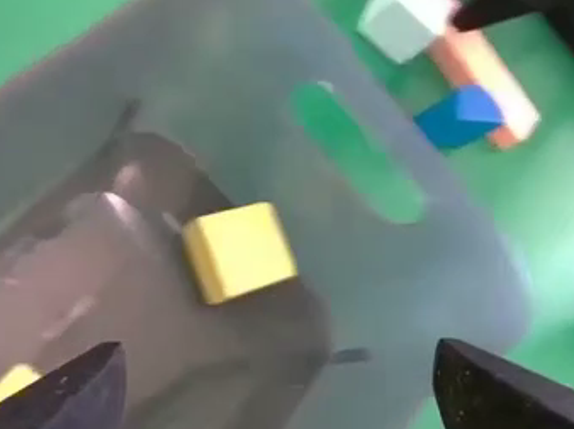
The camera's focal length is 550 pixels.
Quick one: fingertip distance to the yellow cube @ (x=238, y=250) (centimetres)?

approximately 9.2 cm

